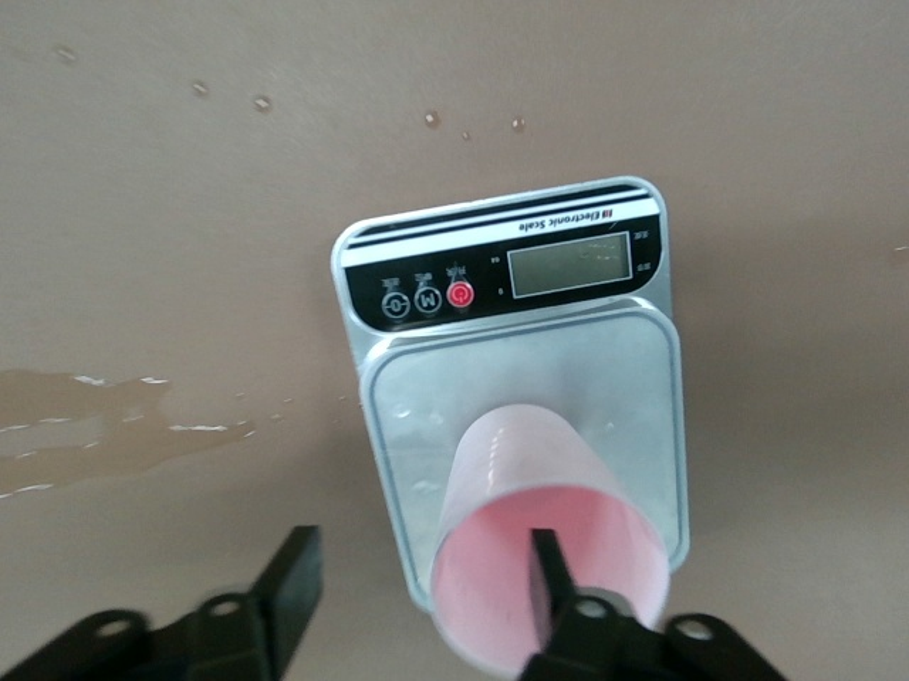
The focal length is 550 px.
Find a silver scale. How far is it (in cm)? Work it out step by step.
Position in the image: (519, 298)
Endpoints: (366, 420), (680, 367)
Size in the image = √((680 - 366)² + (420 - 367)²) = 318 px
True size ≈ 14.2 cm
Depth = focal length · true size / size in the image = 550 · 14.2 / 318 = 24.6 cm
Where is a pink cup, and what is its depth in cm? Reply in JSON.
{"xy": [526, 474], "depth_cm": 17.5}
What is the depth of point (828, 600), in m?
0.34
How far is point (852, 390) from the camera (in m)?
0.30
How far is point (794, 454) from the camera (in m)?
0.31
